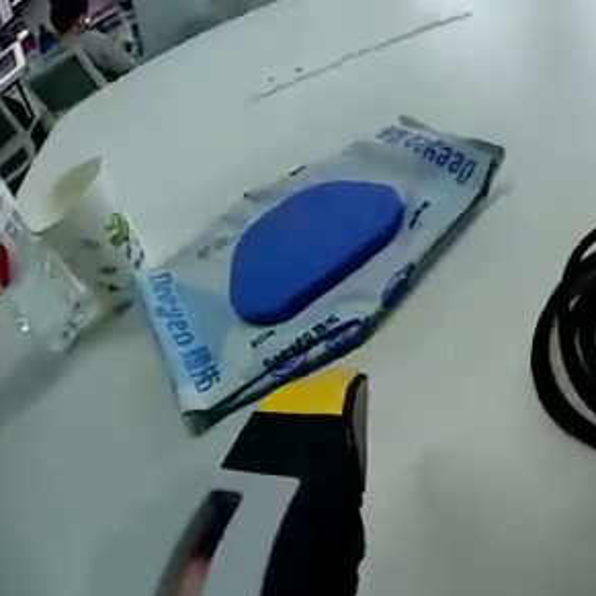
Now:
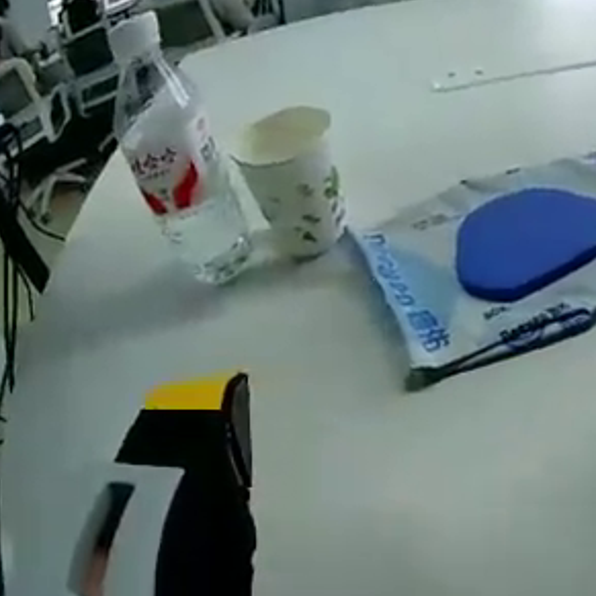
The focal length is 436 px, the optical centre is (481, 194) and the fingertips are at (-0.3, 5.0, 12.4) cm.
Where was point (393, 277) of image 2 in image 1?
[174, 316]
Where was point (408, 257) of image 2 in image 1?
[191, 291]
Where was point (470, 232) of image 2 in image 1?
[244, 251]
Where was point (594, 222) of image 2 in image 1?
[378, 210]
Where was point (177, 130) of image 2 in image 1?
out of view
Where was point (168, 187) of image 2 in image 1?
out of view
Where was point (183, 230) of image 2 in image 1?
[19, 305]
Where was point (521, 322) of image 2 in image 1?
[284, 347]
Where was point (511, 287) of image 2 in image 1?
[276, 307]
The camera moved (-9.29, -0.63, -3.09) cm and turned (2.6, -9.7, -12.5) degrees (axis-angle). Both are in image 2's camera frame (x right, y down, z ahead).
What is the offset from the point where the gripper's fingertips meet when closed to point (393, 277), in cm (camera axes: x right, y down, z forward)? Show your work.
In image 1: (174, 316)
Lens distortion: too large to triangulate
Estimated depth: about 24.0 cm
Right of the camera: about -5.0 cm
Down from the camera: about 4.7 cm
From the fingertips = (right, down, depth) - fingertips = (-5.0, 4.7, 24.0) - (-0.3, 5.0, 12.4) = (-4.7, -0.3, 11.6) cm
Between the fingers? no
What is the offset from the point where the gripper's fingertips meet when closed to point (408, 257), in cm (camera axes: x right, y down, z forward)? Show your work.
In image 1: (191, 291)
Lens distortion: too large to triangulate
Estimated depth: about 25.6 cm
Right of the camera = (x - centre x) * depth / focal length = (408 - 481) * 25.6 / 436 = -4.3 cm
Down from the camera = (y - centre y) * depth / focal length = (257 - 194) * 25.6 / 436 = 3.7 cm
From the fingertips = (right, down, depth) - fingertips = (-4.3, 3.7, 25.6) - (-0.3, 5.0, 12.4) = (-4.0, -1.3, 13.2) cm
Between the fingers? no
